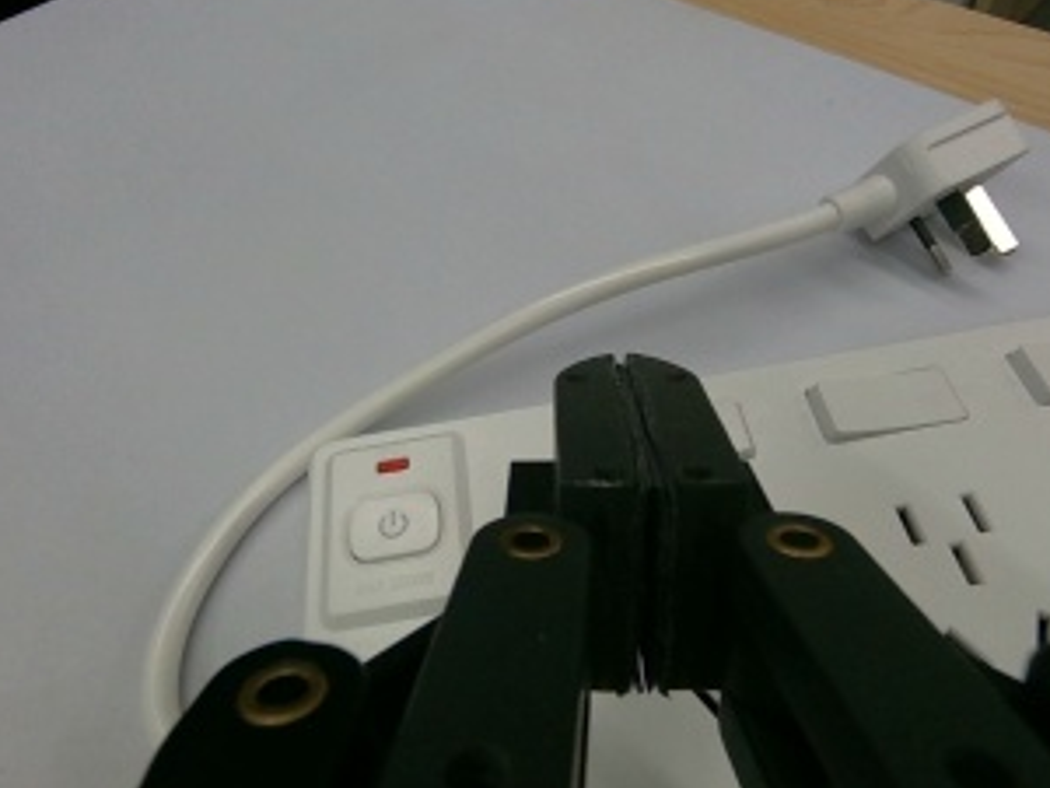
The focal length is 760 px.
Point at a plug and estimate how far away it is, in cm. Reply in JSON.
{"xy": [939, 169], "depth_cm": 18.8}
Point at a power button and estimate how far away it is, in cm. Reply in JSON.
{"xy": [393, 520], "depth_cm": 14.8}
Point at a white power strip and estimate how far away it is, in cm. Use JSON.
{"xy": [1048, 460], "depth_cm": 14.6}
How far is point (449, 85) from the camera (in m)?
0.291
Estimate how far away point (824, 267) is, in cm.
21.6
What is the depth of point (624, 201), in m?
0.241
